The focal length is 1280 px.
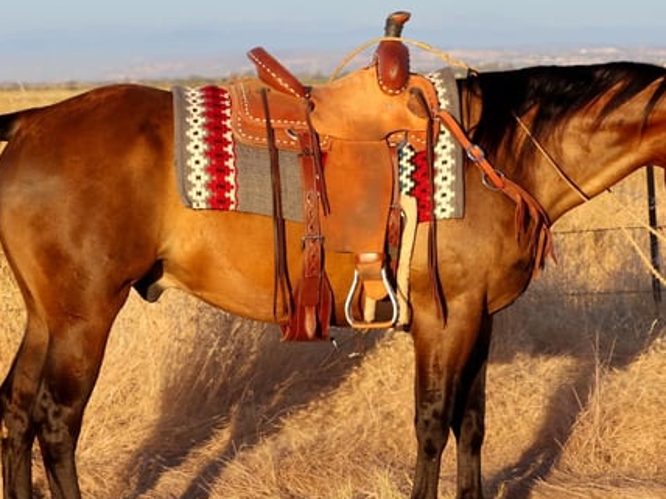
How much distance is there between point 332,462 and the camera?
19.1 feet

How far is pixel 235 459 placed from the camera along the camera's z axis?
5859 mm

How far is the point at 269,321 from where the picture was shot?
4.83 meters

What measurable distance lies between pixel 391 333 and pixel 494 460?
1.07m

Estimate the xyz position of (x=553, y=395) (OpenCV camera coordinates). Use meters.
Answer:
(1.10, 0.73, 6.41)

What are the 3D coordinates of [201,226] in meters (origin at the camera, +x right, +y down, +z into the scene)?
(-0.48, -0.09, 4.65)

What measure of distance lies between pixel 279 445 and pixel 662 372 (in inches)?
78.2

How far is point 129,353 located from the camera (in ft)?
21.6

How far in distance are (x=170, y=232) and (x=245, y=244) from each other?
276mm

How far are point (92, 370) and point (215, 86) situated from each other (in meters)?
1.15

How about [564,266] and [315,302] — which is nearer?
[315,302]

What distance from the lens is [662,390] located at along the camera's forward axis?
6.27m

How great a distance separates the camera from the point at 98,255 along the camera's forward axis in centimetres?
455

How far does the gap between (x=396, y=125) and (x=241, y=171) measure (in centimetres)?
60

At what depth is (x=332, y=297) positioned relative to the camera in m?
4.72

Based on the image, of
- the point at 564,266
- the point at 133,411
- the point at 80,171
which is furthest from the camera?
the point at 564,266

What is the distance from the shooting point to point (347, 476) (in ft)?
18.6

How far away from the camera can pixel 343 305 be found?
476cm

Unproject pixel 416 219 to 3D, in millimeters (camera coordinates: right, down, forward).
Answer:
(303, -108, 4657)

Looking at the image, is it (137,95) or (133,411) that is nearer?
(137,95)

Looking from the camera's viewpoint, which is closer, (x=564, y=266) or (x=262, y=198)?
(x=262, y=198)

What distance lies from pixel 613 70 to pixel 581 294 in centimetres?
307

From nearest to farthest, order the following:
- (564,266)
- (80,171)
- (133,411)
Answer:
1. (80,171)
2. (133,411)
3. (564,266)
